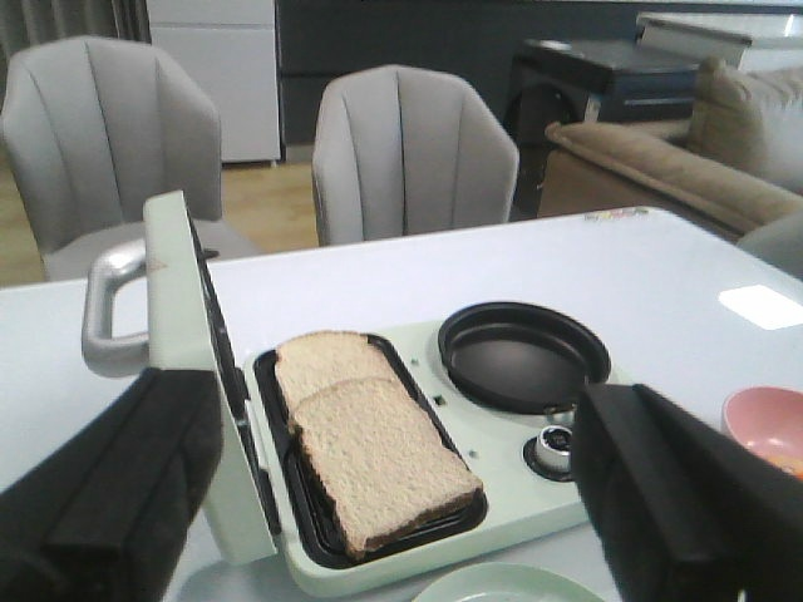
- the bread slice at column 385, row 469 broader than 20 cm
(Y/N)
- N
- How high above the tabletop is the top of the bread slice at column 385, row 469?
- Its top is 8.9 cm up.
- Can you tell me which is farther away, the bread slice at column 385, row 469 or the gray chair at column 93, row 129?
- The gray chair is further.
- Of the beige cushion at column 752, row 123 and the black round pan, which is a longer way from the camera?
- The beige cushion.
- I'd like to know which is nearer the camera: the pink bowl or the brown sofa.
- The pink bowl sits closer.
